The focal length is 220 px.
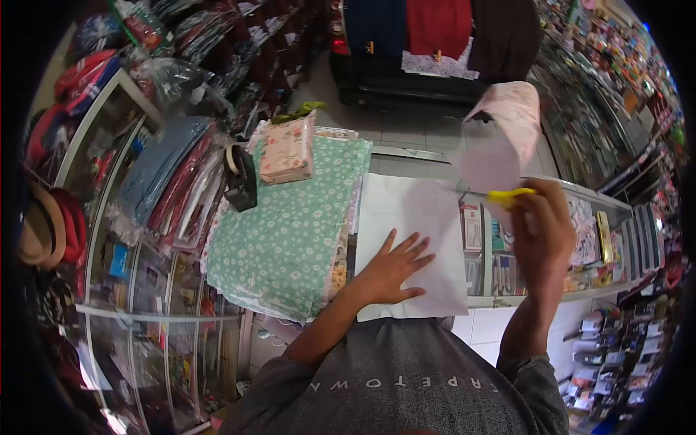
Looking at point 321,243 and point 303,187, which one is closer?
point 321,243

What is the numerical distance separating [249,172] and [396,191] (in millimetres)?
372

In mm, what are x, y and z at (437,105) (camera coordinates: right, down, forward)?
(642, -856, 1533)

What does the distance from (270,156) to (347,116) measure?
58.01 inches

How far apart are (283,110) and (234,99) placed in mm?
631

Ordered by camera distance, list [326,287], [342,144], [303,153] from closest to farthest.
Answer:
[326,287], [303,153], [342,144]

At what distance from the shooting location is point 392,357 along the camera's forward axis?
28.1cm

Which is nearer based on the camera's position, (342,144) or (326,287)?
(326,287)

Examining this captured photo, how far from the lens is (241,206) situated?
49.0cm

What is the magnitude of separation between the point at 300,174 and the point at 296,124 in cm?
13.5

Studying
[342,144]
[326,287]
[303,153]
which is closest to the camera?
[326,287]

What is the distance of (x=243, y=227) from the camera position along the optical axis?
496mm

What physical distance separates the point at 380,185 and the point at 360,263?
0.188 m

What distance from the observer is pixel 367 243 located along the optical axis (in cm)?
46.7

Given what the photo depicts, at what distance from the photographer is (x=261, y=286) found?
45.3cm

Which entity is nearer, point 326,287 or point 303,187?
point 326,287

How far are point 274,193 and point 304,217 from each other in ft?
0.367

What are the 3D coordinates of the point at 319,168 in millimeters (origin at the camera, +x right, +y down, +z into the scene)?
(-92, -113, 544)

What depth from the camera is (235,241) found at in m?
0.477

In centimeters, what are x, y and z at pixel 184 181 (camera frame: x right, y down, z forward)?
(-41.1, -7.7, 41.4)

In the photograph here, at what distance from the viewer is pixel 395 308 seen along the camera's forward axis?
1.379ft

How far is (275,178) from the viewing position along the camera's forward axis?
1.674ft

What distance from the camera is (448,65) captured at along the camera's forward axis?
3.468 feet
